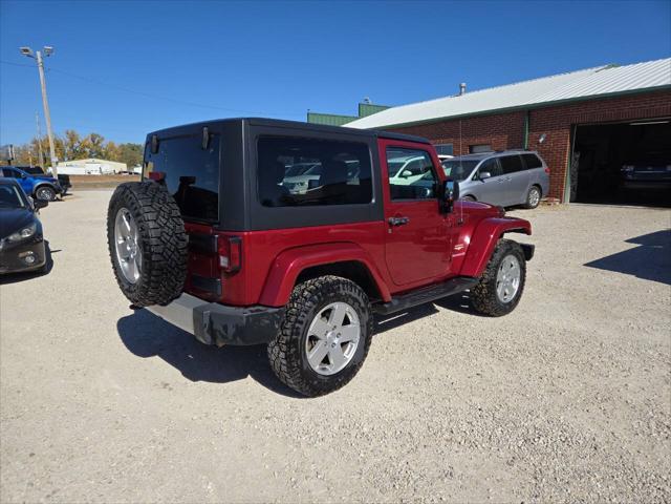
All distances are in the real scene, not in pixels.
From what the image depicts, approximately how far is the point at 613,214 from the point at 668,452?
12050 mm

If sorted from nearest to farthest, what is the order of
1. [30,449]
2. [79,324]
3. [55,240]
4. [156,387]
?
1. [30,449]
2. [156,387]
3. [79,324]
4. [55,240]

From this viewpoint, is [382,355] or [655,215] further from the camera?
[655,215]

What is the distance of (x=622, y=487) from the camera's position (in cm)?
235

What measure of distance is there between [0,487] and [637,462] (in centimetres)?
358

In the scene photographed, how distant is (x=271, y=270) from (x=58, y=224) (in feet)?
42.3

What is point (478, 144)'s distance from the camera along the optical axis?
18375 millimetres

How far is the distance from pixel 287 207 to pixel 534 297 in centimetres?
404

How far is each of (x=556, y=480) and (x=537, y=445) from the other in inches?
11.6

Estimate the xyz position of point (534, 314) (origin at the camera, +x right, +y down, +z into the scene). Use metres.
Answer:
(2.29, 0.72, 5.04)

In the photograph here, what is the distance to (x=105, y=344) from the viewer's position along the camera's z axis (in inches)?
167

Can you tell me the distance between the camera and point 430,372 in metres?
3.66

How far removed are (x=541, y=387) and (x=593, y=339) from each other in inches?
51.7

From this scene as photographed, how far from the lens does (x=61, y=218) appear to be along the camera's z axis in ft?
47.2

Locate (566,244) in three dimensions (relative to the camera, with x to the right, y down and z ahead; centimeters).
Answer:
(475, -16, 897)

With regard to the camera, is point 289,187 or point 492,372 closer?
point 289,187

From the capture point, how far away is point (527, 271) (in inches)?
275

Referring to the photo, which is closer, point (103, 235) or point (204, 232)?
point (204, 232)

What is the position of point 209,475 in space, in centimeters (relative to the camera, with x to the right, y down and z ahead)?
(-71, 126, 246)

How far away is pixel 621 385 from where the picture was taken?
340 centimetres

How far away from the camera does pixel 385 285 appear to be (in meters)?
3.62

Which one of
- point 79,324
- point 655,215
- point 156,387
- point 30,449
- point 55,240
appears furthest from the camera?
point 655,215

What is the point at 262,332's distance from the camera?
2840mm
